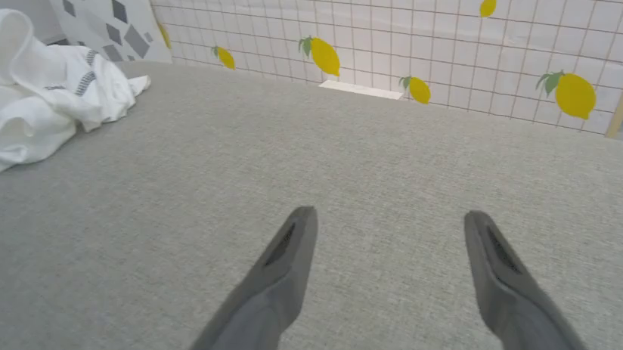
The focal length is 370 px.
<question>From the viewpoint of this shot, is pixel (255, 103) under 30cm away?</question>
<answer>No.</answer>
